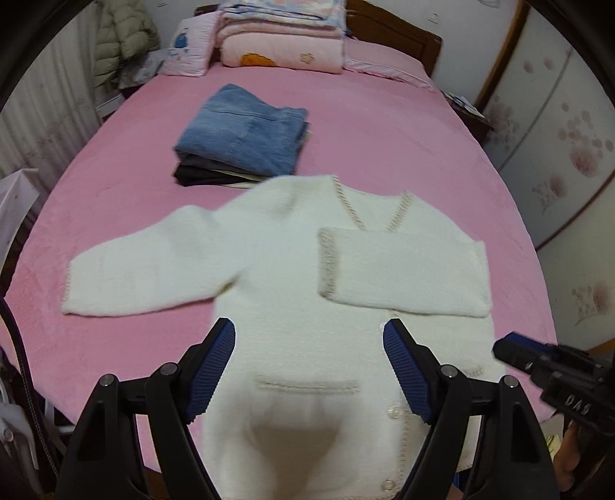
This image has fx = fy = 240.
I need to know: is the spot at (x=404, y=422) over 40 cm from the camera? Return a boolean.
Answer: false
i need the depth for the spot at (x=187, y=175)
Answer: about 46.7 cm
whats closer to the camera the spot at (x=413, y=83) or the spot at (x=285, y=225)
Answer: the spot at (x=285, y=225)
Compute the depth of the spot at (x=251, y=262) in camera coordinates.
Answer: about 37.5 cm
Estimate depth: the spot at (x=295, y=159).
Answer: about 49.5 cm
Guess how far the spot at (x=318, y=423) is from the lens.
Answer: about 26.7 cm
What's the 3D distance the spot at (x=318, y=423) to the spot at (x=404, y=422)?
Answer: about 13.0 cm
